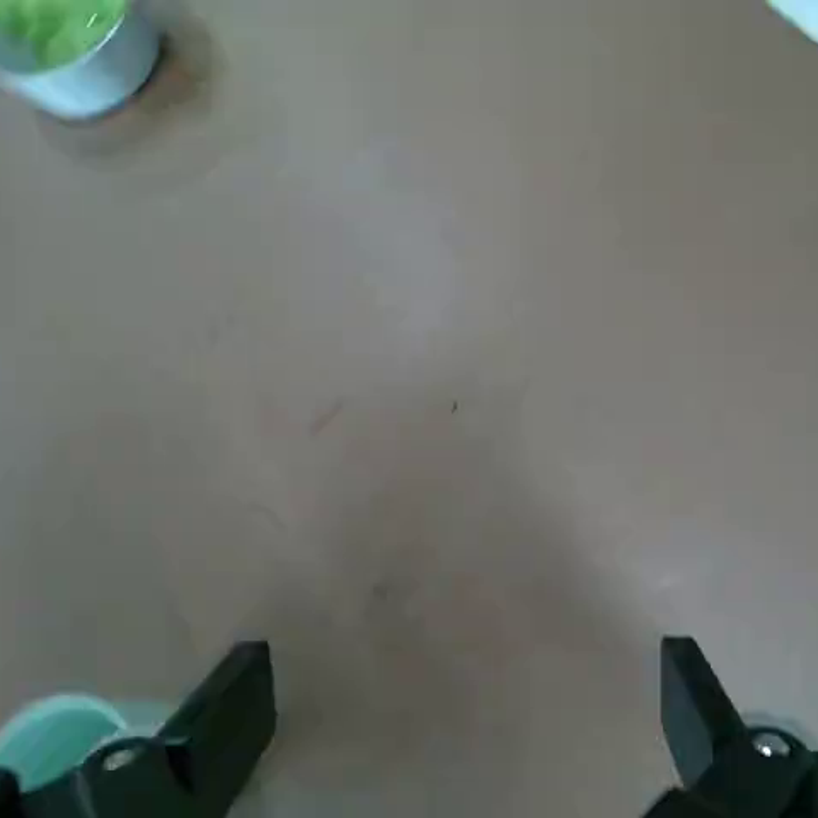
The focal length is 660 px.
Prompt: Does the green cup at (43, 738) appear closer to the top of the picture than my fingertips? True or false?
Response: False.

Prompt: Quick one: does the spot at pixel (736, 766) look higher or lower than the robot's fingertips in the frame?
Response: In the frame, the spot at pixel (736, 766) appears lower than the robot's fingertips.

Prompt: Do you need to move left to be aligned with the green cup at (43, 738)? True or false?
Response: true

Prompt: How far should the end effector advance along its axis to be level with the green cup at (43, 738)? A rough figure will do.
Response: 10 cm along the approach axis.

